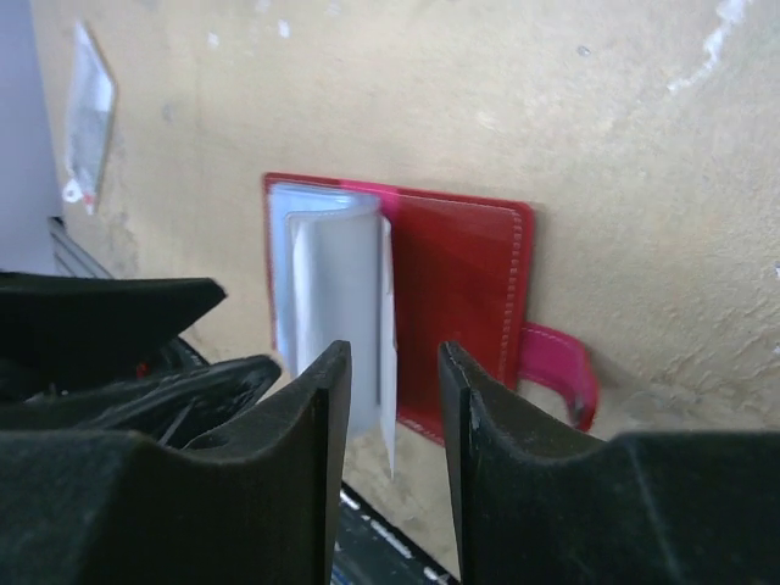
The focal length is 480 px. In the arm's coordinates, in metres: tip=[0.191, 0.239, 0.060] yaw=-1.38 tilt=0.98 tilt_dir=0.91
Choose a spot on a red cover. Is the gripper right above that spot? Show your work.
Red cover: at (461, 249)
Going straight down, the gripper lands at: (479, 321)
Offset right in the image ≈ -0.008 m
Offset up in the image ≈ 0.027 m
Image right, in the arm's axes = (cos(yaw), sin(yaw)) = (cos(-1.38), sin(-1.38)) = (0.190, -0.982)
Image up, in the arm's axes = (-sin(yaw), cos(yaw)) = (0.982, 0.190)
Move = offset right × image right + offset up × image up = -0.008 × (0.190, -0.982) + 0.027 × (0.982, 0.190) = (0.025, 0.013) m
Goal = tip + move = (0.191, 0.239) + (0.025, 0.013) = (0.216, 0.252) m
Length of the move = √(0.025² + 0.013²) = 0.028 m
Lined up (within 0.02 m)? 0.028 ≥ 0.02, so no
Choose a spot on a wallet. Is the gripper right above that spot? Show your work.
Wallet: at (396, 271)
Going straight down, the gripper lands at: (479, 321)
Offset right in the image ≈ -0.042 m
Offset up in the image ≈ 0.015 m
Image right, in the arm's axes = (cos(yaw), sin(yaw)) = (cos(-1.38), sin(-1.38)) = (0.190, -0.982)
Image up, in the arm's axes = (-sin(yaw), cos(yaw)) = (0.982, 0.190)
Move = offset right × image right + offset up × image up = -0.042 × (0.190, -0.982) + 0.015 × (0.982, 0.190) = (0.007, 0.044) m
Goal = tip + move = (0.191, 0.239) + (0.007, 0.044) = (0.198, 0.283) m
Length of the move = √(0.007² + 0.044²) = 0.045 m
Lined up (within 0.02 m)? 0.045 ≥ 0.02, so no
